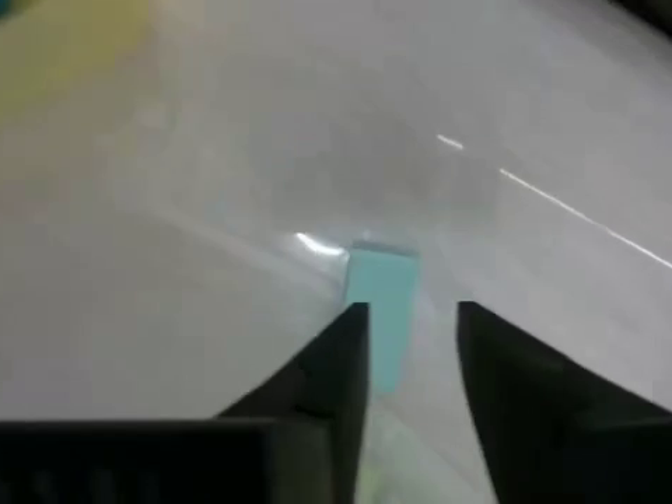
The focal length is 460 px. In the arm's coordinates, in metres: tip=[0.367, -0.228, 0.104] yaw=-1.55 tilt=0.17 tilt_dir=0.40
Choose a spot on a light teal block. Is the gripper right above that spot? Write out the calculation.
Light teal block: pixel (381, 272)
Going straight down, the gripper lands at: (418, 242)
Error right in the picture ≈ -0.016 m
Error up in the picture ≈ -0.011 m
Picture right, in the arm's axes = (cos(yaw), sin(yaw)) = (cos(-1.55), sin(-1.55)) = (0.021, -1.000)
Picture up, in the arm's axes = (-sin(yaw), cos(yaw)) = (1.000, 0.021)
Move = error right × picture right + error up × picture up = -0.016 × (0.021, -1.000) + (-0.011) × (1.000, 0.021) = (-0.011, 0.016) m
Goal = tip + move = (0.367, -0.228) + (-0.011, 0.016) = (0.356, -0.212) m
Length of the move = √((-0.011)² + 0.016²) = 0.019 m
Lined up (within 0.02 m)? 0.019 < 0.02, so yes
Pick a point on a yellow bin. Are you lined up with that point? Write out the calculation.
Yellow bin: pixel (14, 62)
Going straight down, the gripper lands at: (418, 242)
Error right in the picture ≈ -0.175 m
Error up in the picture ≈ 0.081 m
Picture right, in the arm's axes = (cos(yaw), sin(yaw)) = (cos(-1.55), sin(-1.55)) = (0.021, -1.000)
Picture up, in the arm's axes = (-sin(yaw), cos(yaw)) = (1.000, 0.021)
Move = error right × picture right + error up × picture up = -0.175 × (0.021, -1.000) + 0.081 × (1.000, 0.021) = (0.077, 0.177) m
Goal = tip + move = (0.367, -0.228) + (0.077, 0.177) = (0.444, -0.051) m
Length of the move = √(0.077² + 0.177²) = 0.193 m
Lined up (within 0.02 m)? 0.193 ≥ 0.02, so no
